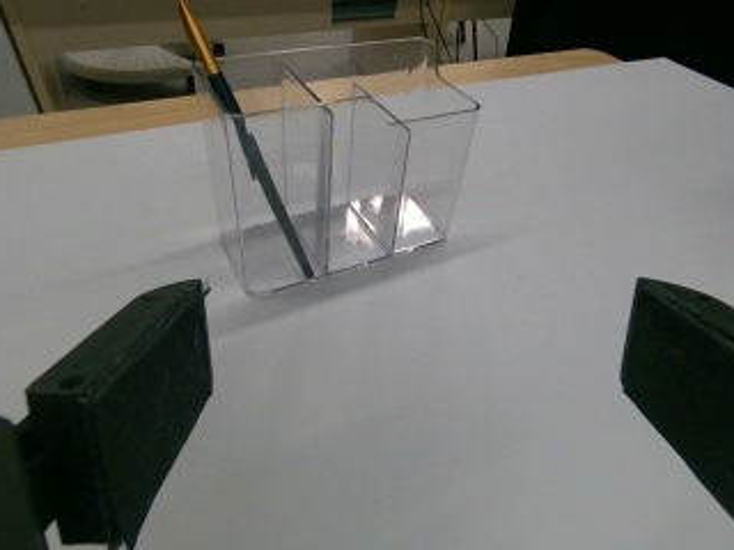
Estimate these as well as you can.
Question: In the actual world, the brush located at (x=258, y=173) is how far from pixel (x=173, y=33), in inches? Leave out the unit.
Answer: 50.8

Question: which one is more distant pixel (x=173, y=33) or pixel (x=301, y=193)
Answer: pixel (x=173, y=33)

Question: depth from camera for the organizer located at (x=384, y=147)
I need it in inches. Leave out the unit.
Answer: 9.2

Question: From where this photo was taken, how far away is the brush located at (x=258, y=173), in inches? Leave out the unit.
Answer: 8.3

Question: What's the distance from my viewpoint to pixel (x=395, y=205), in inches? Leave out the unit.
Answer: 10.3

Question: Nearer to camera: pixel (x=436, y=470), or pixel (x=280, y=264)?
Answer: pixel (x=436, y=470)

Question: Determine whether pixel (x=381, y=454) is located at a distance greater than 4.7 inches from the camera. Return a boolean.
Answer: true

